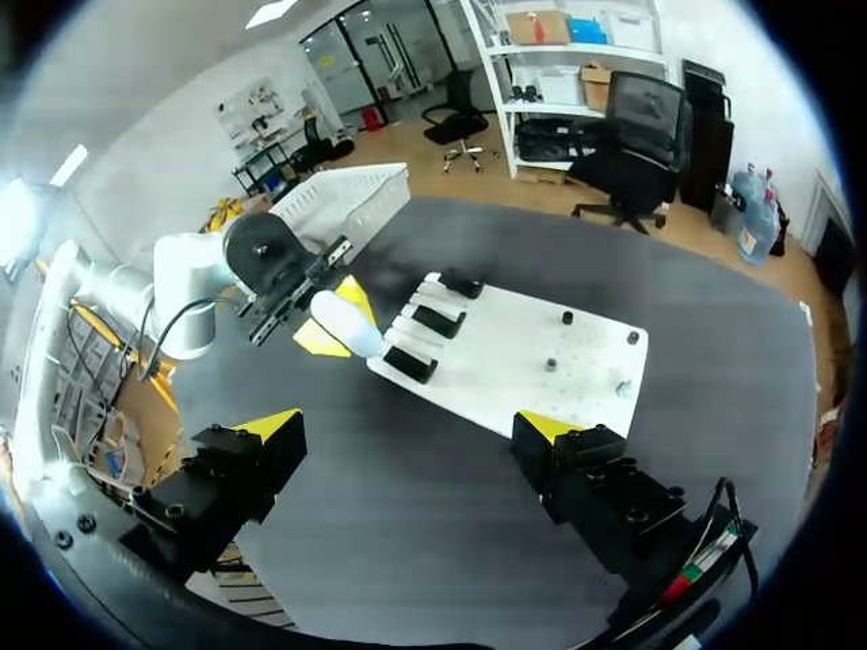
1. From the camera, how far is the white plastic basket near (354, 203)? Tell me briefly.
Maybe 25.5 in.
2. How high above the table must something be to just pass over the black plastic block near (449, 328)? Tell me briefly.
Its top is 1.3 in up.
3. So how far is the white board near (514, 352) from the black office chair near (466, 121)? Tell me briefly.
Around 89.1 in.
